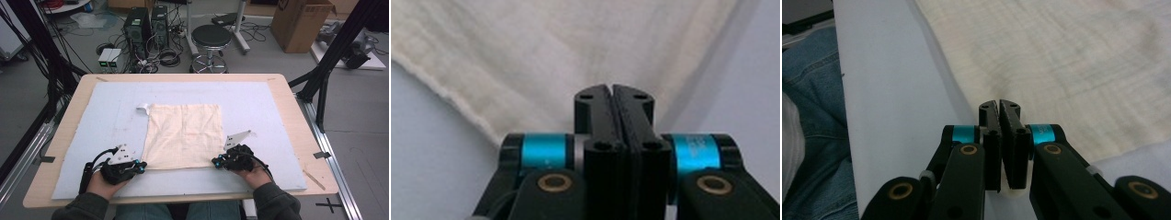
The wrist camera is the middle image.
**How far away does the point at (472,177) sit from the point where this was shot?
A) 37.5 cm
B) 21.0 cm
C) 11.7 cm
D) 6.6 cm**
C

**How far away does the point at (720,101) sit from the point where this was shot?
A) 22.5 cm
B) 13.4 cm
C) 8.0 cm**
B

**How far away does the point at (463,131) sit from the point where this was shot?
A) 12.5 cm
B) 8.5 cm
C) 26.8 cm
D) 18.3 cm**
A

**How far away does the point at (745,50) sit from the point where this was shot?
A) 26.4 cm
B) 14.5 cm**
B

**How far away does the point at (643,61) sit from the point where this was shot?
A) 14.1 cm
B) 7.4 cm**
A

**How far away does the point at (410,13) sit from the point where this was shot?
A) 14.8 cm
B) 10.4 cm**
A

